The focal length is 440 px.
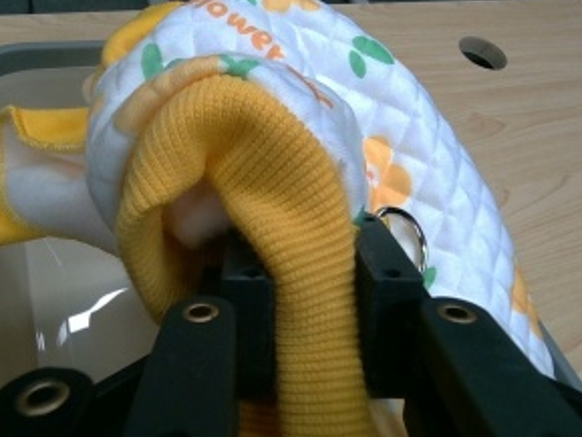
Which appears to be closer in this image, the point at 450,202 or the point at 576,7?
the point at 450,202

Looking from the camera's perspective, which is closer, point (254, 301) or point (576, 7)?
point (254, 301)

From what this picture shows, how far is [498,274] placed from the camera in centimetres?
12.3

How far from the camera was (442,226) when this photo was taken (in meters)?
0.123

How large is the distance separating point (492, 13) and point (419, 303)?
505mm

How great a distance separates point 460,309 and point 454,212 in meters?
0.056

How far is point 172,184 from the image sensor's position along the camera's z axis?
0.251ft

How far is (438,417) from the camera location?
70 mm

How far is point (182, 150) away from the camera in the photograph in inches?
2.97

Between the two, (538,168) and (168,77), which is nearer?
(168,77)

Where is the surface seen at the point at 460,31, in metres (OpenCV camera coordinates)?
(0.167, -0.186, 0.445)

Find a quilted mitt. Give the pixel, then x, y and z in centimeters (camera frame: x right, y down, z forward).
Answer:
(417, 150), at (3.6, -2.0, 12.8)

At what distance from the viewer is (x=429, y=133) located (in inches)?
5.06

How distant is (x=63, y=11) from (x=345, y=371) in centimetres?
147.6

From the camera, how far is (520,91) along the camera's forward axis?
41.2cm

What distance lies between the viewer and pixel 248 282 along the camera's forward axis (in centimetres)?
7.6

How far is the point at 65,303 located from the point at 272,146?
17.8cm

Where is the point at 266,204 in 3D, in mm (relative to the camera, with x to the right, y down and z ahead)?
(-5, -3, 81)

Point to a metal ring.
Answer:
[403,224]
